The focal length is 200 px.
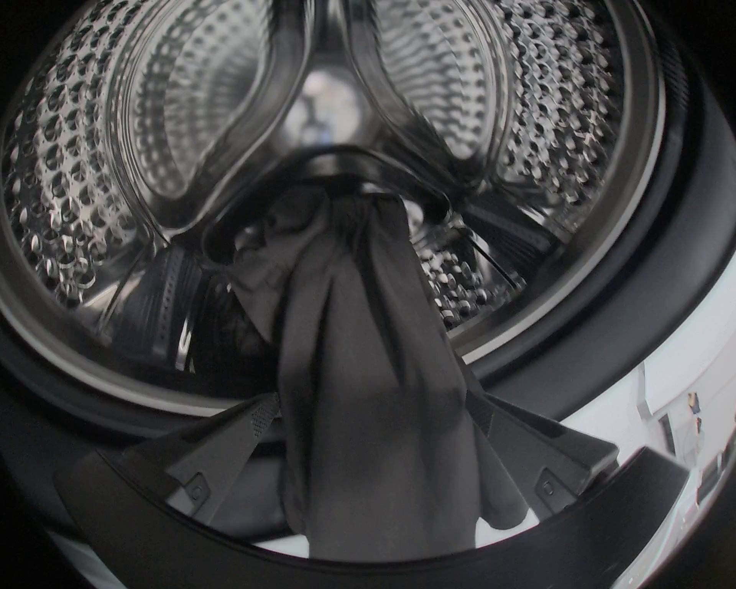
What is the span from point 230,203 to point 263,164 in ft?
0.209

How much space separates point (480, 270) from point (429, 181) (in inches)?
5.83

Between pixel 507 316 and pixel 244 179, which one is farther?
pixel 244 179

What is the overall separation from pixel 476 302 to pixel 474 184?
0.197 meters

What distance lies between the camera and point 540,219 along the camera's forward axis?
0.652 feet

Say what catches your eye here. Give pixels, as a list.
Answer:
- drum [92,154]

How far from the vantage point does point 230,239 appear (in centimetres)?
22.9

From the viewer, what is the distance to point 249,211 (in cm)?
20.9

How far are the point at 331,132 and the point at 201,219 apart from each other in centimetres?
18.4

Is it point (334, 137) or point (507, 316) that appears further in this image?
point (334, 137)

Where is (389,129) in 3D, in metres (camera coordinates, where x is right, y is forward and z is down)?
(0.024, 0.177, -0.179)

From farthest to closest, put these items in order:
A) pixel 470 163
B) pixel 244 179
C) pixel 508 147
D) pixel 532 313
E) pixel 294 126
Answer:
pixel 470 163, pixel 508 147, pixel 244 179, pixel 294 126, pixel 532 313

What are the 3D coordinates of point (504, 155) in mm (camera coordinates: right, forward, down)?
(206, 223, -207)

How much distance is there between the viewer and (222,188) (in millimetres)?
176

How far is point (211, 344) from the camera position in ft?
0.546

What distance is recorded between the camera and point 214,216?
0.196 m

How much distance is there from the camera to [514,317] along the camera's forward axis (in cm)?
13.0

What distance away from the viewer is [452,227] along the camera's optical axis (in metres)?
0.325
